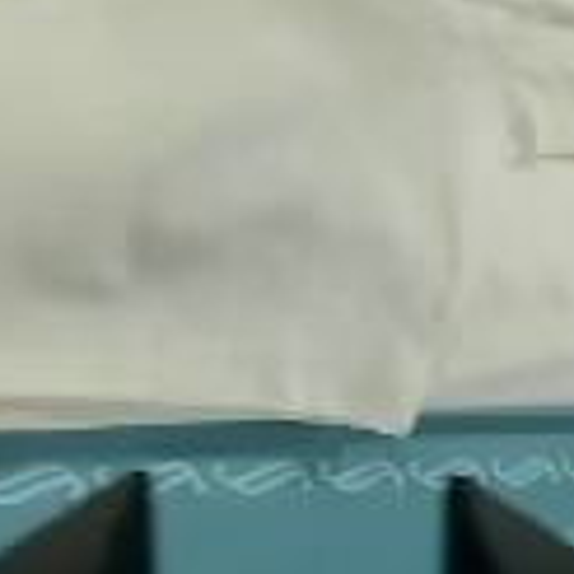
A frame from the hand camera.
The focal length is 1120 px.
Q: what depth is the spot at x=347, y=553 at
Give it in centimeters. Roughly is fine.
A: 33
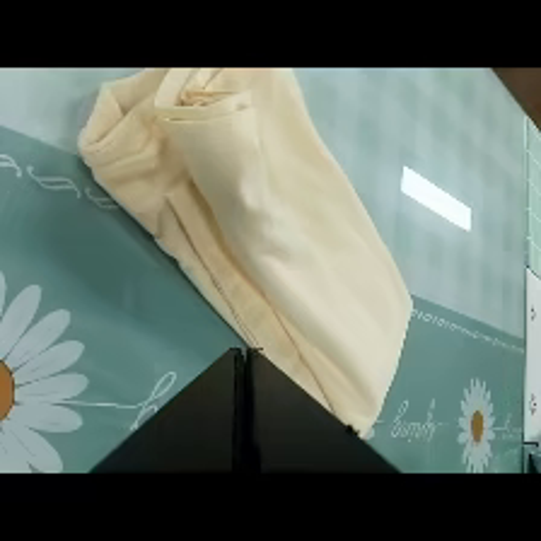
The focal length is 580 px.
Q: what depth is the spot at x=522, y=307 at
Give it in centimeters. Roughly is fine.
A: 89
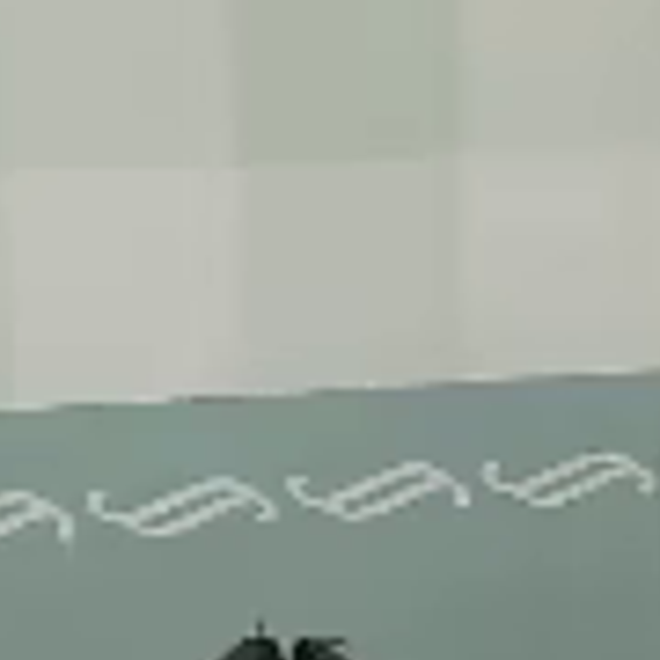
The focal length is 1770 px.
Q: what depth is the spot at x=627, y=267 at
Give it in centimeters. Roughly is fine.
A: 31
